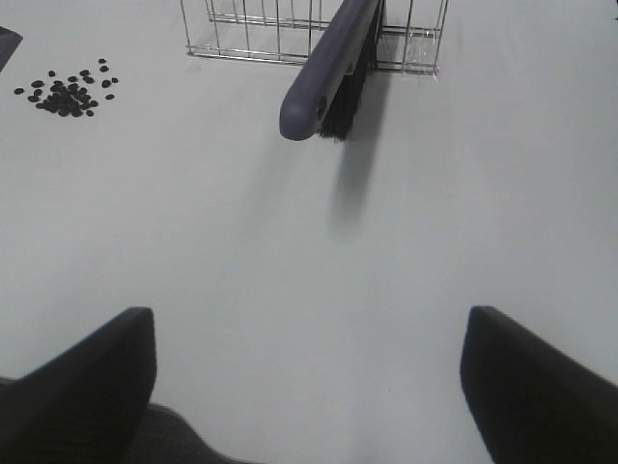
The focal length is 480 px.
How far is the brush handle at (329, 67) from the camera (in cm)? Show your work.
Actual size ≈ 2.9 cm
Edge pixels: (310, 56), (343, 76)
Size in the image = √((343 − 310)² + (76 − 56)²) = 39 px
Depth = focal length × actual size / size in the image = 480 × 2.9 / 39 = 35.7 cm
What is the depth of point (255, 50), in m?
0.597
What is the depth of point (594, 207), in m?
0.442
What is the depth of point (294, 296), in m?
0.386
